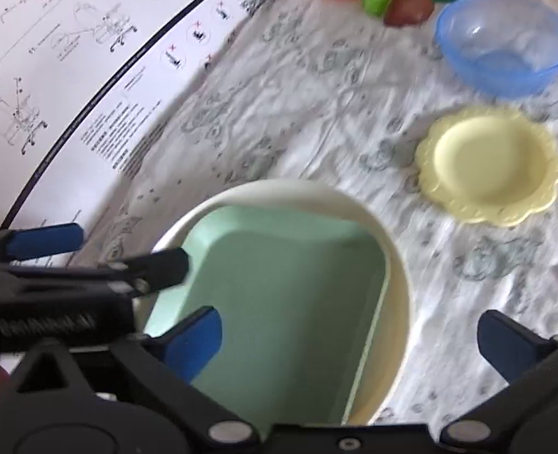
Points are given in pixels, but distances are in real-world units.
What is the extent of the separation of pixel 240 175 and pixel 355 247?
0.12 meters

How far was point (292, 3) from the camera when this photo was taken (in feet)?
1.41

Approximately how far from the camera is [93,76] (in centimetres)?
39.8

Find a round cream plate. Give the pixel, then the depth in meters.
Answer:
[393, 269], 0.206 meters

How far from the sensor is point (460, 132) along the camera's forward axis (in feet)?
0.83

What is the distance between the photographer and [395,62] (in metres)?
0.31

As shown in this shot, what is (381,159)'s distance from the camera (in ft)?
0.88

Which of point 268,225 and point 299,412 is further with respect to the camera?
point 268,225

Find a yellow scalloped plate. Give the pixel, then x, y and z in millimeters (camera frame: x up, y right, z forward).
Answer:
(491,163), at (41, 136, 235)

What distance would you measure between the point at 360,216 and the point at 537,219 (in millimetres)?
107

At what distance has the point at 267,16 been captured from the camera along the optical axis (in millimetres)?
442

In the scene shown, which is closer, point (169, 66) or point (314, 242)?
point (314, 242)

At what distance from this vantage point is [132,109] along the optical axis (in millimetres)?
415

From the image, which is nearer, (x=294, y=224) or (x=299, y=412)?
(x=299, y=412)

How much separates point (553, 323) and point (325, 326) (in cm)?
12.6

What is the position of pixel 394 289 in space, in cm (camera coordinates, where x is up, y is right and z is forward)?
(-3.2, 5.8, 20.1)

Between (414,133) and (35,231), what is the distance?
0.27m

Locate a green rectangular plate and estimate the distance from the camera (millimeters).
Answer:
(273, 308), 237 millimeters

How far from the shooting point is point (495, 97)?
25.8cm

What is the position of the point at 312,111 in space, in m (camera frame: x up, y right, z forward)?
(0.094, 0.025, 0.319)

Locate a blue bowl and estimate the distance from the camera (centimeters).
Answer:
(505, 40), 28.2 centimeters
